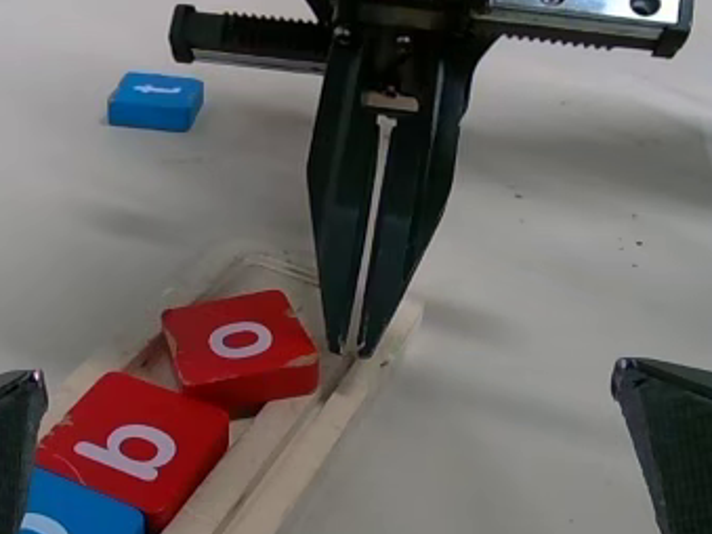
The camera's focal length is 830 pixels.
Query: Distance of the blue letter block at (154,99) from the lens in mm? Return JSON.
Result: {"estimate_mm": 298}
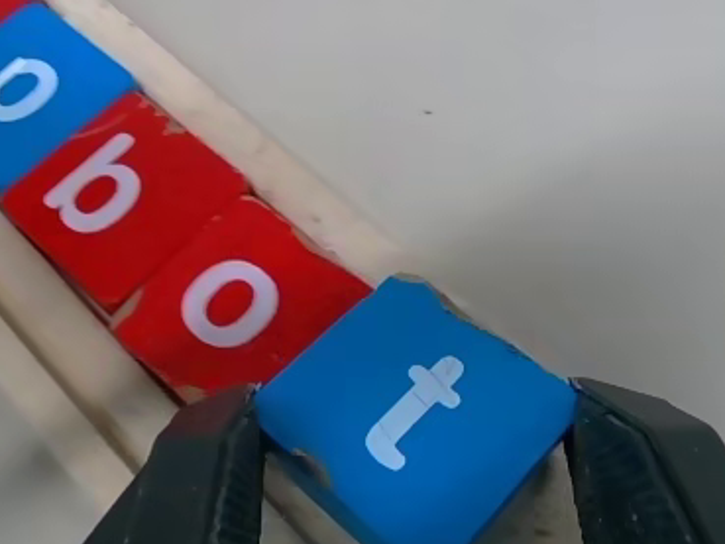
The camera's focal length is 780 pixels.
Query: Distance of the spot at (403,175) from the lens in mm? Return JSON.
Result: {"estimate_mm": 137}
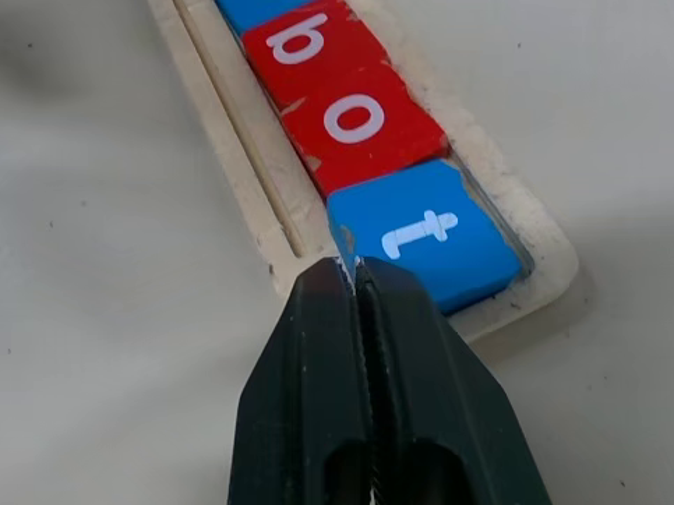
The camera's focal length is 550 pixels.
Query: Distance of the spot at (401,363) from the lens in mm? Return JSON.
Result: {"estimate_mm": 68}
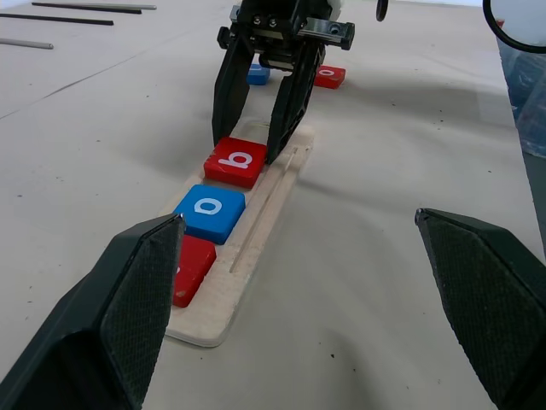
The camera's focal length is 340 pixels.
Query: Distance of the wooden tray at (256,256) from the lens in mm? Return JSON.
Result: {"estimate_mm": 157}
